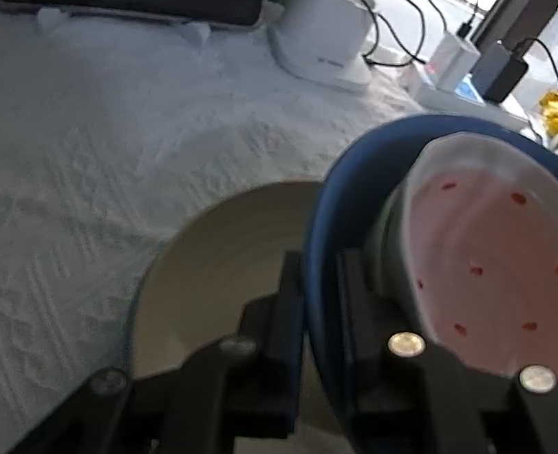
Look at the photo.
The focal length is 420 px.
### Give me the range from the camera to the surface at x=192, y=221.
Roughly 7.4 inches

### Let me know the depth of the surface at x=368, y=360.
Roughly 3.1 inches

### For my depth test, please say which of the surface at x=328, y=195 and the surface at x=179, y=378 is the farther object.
The surface at x=328, y=195

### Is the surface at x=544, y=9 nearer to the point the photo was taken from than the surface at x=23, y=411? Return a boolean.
False

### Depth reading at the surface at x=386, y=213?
Roughly 4.6 inches

